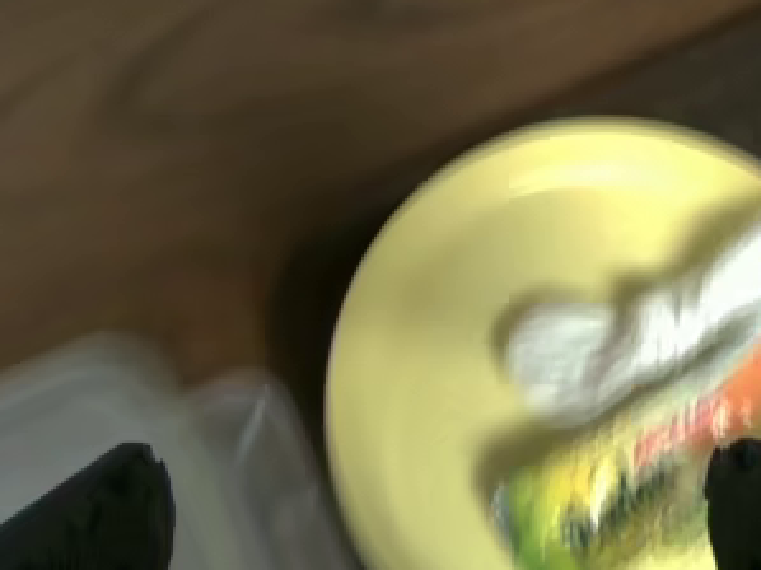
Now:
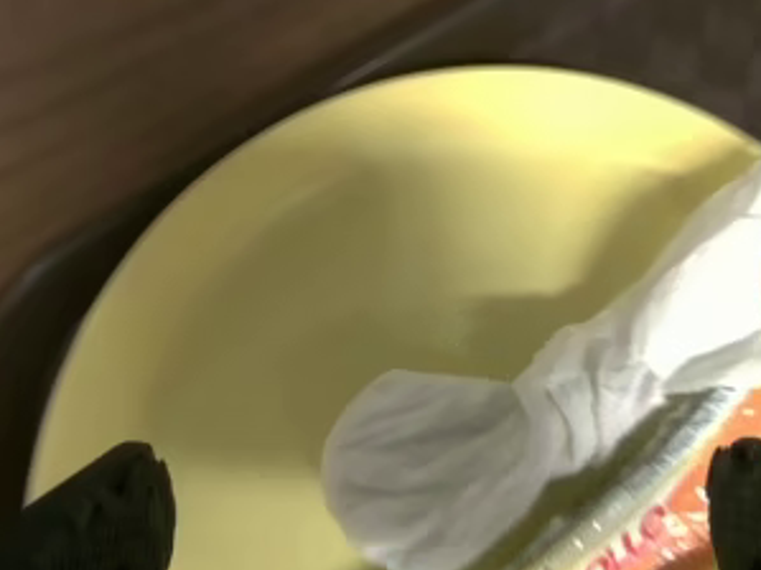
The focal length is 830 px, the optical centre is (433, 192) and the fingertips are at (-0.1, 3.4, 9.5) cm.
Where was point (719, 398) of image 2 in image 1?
[749, 333]
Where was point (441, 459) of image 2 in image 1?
[577, 353]
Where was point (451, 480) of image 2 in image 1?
[582, 365]
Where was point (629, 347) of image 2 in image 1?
[698, 299]
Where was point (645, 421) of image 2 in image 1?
[703, 340]
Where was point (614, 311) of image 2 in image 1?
[690, 277]
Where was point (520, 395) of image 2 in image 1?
[627, 320]
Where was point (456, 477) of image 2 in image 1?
[586, 364]
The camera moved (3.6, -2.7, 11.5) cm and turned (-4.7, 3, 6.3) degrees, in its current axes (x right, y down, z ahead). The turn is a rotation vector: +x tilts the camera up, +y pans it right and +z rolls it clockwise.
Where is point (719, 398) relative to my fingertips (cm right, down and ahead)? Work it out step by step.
Match in image 1: (749, 333)
Lens distortion: small
Without the rotation = (749, 333) rotated by (4.7, -3, -6.3) degrees = (707, 230)
Shift in y = 230 - 398 = -168 px
Pixels from centre = 230 - 192 = 38 px
Depth = (focal length * move down - pixels from centre * move ahead) / shift = (830 * (-2.7) - 38 * 11.5) / (-168) = (-2241 - 437) / (-168) = -2678 / (-168) = 15.9 cm
Right of the camera = (x - centre x) * depth / focal length = (719 - 433) * 15.9 / 830 = 5.5 cm
Down from the camera = (y - centre y) * depth / focal length = (398 - 192) * 15.9 / 830 = 3.9 cm
From the fingertips = (right, down, depth) - fingertips = (5.5, 3.9, 15.9) - (-0.1, 3.4, 9.5) = (5.6, 0.5, 6.4) cm
Between the fingers? no
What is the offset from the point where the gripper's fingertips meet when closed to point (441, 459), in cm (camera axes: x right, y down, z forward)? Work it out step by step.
Match in image 1: (577, 353)
Lens distortion: small
Without the rotation = (577, 353) rotated by (4.7, -3, -6.3) degrees = (544, 268)
Shift in y = 268 - 459 = -191 px
Pixels from centre = 268 - 192 = 76 px
Depth = (focal length * move down - pixels from centre * move ahead) / shift = (830 * (-2.7) - 76 * 11.5) / (-191) = (-2241 - 874) / (-191) = -3115 / (-191) = 16.3 cm
Right of the camera = (x - centre x) * depth / focal length = (441 - 433) * 16.3 / 830 = 0.2 cm
Down from the camera = (y - centre y) * depth / focal length = (459 - 192) * 16.3 / 830 = 5.2 cm
From the fingertips = (right, down, depth) - fingertips = (0.2, 5.2, 16.3) - (-0.1, 3.4, 9.5) = (0.3, 1.8, 6.8) cm
Between the fingers? no
